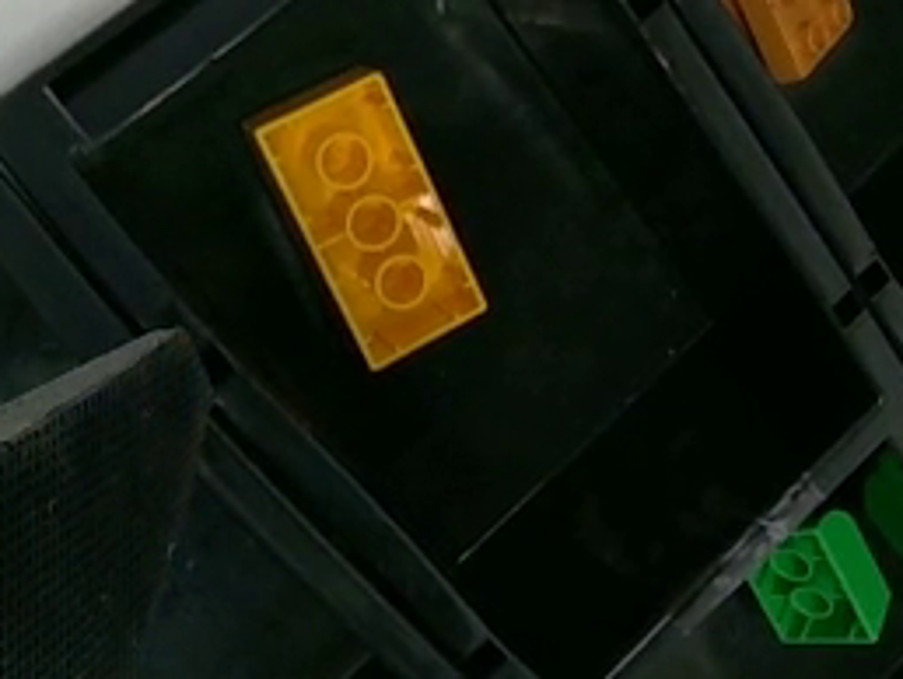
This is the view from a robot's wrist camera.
Operator: Which way, up or down in the image, would the yellow brick at <341, 155> have to slide to end up at the green end brick at <824, 589>?
a: up
b: down
Robot: b: down
Operator: Which side of the image would the yellow brick at <341, 155> move toward on its way to the green end brick at <824, 589>, the left or the right?
a: left
b: right
Robot: b: right
Operator: Is the yellow brick at <341, 155> too big across to fit between gripper fingers set to 0.5 inches?
a: Yes
b: No
Robot: a: Yes
